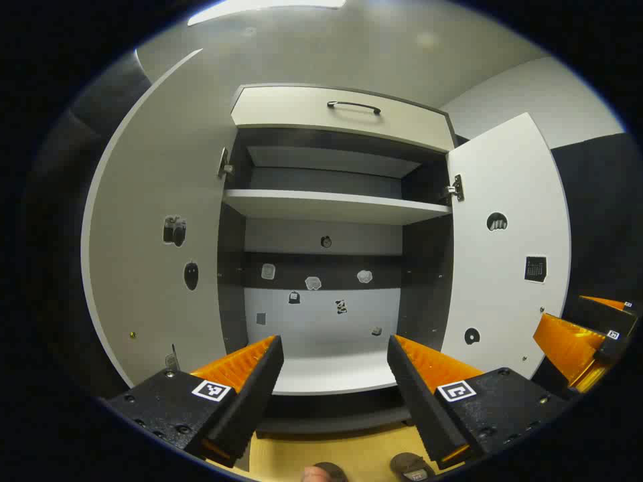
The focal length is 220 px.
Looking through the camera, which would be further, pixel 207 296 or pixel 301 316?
pixel 301 316

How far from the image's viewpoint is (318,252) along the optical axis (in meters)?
0.590

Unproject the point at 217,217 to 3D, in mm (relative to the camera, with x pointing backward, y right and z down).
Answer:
(-342, -183, -46)

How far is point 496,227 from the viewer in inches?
10.43

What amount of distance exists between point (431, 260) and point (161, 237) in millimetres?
501

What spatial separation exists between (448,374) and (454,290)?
345 millimetres

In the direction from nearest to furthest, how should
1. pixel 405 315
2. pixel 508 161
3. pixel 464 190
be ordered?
pixel 508 161, pixel 464 190, pixel 405 315

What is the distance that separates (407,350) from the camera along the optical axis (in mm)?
110

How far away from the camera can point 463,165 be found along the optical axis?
13.06 inches

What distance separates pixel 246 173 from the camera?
521 mm

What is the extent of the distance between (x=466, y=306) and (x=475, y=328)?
5.3 centimetres

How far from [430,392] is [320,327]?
560 mm

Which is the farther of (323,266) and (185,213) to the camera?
(323,266)

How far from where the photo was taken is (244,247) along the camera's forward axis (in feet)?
1.889

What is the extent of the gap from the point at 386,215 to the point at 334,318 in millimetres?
360

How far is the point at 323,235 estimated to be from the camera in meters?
0.594

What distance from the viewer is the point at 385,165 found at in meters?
0.532

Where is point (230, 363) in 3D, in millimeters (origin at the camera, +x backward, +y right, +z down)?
(-94, -53, 78)

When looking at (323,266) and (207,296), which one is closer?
(207,296)

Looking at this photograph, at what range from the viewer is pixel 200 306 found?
0.867ft

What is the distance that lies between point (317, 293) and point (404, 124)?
0.528m

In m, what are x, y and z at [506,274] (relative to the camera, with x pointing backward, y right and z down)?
(-0.239, 0.287, 0.059)

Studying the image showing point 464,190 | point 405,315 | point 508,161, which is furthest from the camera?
point 405,315
